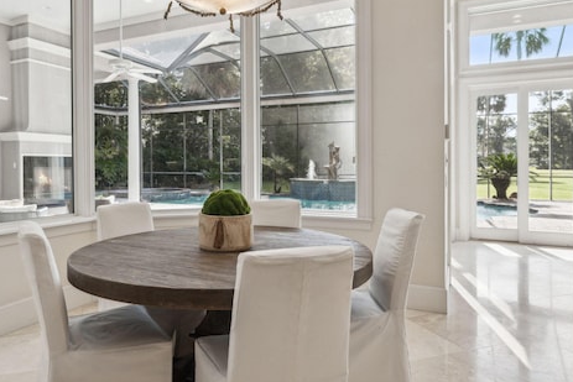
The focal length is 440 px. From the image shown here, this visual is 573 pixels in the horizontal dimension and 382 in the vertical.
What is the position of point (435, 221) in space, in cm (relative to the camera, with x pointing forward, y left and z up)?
(349, -113, -23)

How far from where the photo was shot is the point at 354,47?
383 cm

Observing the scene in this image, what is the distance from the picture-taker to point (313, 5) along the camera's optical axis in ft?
13.3

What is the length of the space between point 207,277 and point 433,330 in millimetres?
2091

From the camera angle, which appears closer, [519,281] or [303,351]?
[303,351]

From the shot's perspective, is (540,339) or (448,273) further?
(448,273)

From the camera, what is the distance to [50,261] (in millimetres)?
1578

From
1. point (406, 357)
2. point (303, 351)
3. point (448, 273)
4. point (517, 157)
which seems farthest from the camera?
point (517, 157)

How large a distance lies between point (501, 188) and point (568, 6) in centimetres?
246

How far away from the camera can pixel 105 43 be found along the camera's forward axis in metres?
3.77

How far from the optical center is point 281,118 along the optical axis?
4.18m

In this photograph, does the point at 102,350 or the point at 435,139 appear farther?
the point at 435,139

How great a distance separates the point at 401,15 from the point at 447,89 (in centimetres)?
69

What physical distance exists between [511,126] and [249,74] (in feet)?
13.3

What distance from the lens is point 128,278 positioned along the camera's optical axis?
1.57 metres

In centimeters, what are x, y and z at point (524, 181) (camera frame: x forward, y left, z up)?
(622, -320, 14)

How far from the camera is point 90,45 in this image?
3.46m

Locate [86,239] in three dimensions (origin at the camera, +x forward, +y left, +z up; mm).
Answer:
(3439, 1631, -392)

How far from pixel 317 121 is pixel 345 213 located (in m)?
0.89

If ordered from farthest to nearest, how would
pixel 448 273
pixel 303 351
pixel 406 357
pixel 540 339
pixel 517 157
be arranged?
1. pixel 517 157
2. pixel 448 273
3. pixel 540 339
4. pixel 406 357
5. pixel 303 351

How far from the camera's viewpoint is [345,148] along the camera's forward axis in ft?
13.2

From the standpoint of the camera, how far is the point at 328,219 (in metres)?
3.84

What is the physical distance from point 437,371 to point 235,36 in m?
3.26
